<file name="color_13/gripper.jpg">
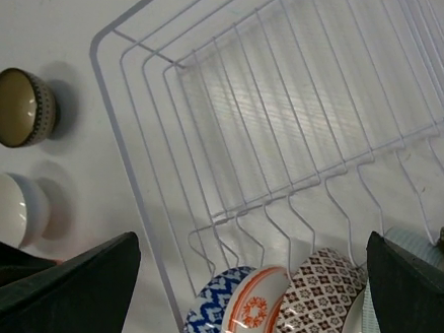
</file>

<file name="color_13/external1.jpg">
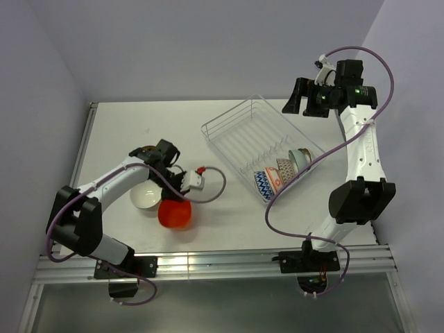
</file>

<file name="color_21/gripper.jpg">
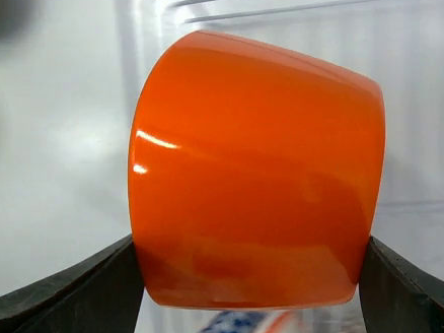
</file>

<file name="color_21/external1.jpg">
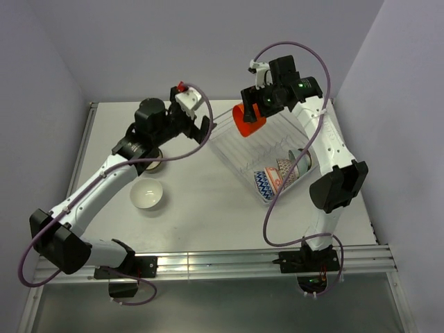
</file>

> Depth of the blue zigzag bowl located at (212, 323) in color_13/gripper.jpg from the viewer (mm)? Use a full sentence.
The blue zigzag bowl located at (212, 323) in color_13/gripper.jpg sits 349 millimetres from the camera.
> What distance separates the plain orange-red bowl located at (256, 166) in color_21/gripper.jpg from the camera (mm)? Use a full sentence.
The camera depth at the plain orange-red bowl located at (256, 166) in color_21/gripper.jpg is 119 millimetres.
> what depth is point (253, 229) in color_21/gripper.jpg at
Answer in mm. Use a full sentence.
Relative to the camera, point (253, 229) in color_21/gripper.jpg sits at a depth of 121 millimetres.
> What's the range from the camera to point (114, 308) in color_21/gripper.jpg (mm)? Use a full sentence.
Seen from the camera, point (114, 308) in color_21/gripper.jpg lies at a depth of 119 millimetres.
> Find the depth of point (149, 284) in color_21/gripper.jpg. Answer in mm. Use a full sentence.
The picture puts point (149, 284) in color_21/gripper.jpg at a depth of 136 millimetres.
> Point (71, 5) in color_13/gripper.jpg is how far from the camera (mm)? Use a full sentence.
The depth of point (71, 5) in color_13/gripper.jpg is 627 millimetres.
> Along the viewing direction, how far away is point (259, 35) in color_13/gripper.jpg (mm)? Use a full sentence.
The camera depth at point (259, 35) in color_13/gripper.jpg is 464 millimetres.
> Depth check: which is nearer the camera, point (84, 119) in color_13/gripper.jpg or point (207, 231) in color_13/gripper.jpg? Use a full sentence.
Of point (84, 119) in color_13/gripper.jpg and point (207, 231) in color_13/gripper.jpg, the lower depth value goes to point (207, 231) in color_13/gripper.jpg.
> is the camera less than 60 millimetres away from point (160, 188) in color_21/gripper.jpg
no
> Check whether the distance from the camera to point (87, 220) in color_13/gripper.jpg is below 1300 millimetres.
yes
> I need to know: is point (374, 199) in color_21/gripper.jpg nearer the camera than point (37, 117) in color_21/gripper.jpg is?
yes
